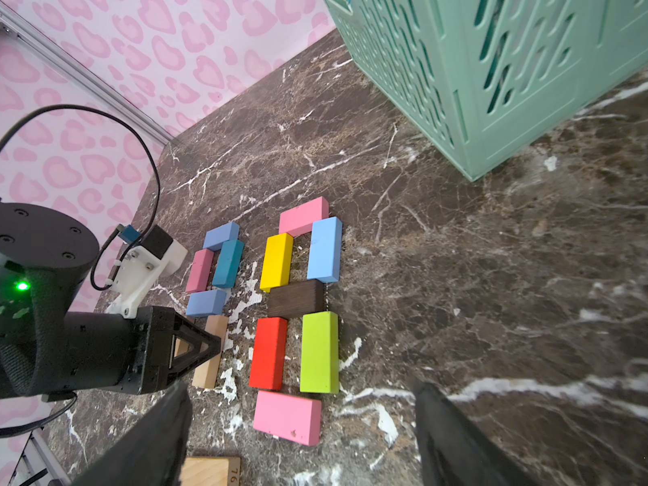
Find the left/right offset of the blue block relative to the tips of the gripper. Left by 11.7 cm.
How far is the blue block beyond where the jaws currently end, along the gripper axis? About 29.6 cm.
